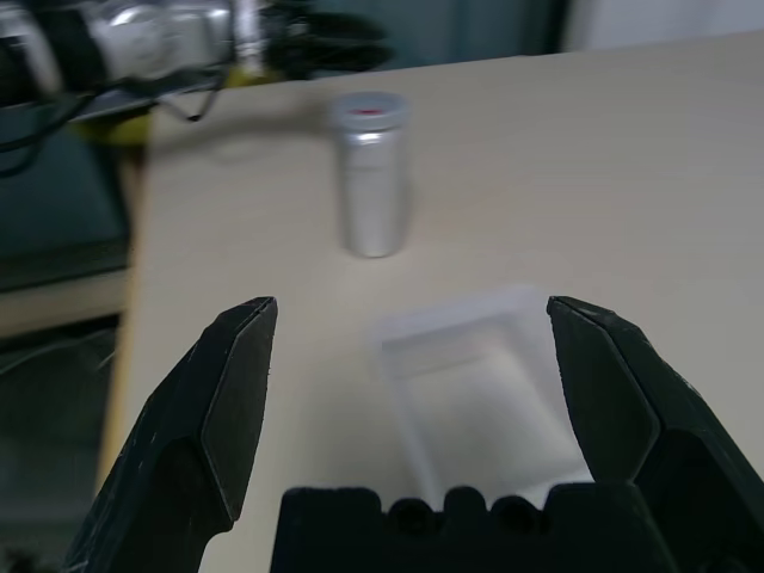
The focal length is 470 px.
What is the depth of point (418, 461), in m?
0.227
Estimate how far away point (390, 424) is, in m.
0.245
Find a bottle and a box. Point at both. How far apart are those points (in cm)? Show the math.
Bottle: at (371, 173), depth ≈ 33.2 cm
Box: at (478, 382), depth ≈ 26.5 cm
Gap in the image plane ≈ 14.7 cm
Depth gap = 33.2 - 26.5 = 6.7 cm
Total distance = sqrt(gap in the image plane^2 + depth gap^2) = sqrt(14.7^2 + 6.7^2) = 16.2 cm
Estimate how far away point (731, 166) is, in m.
0.472
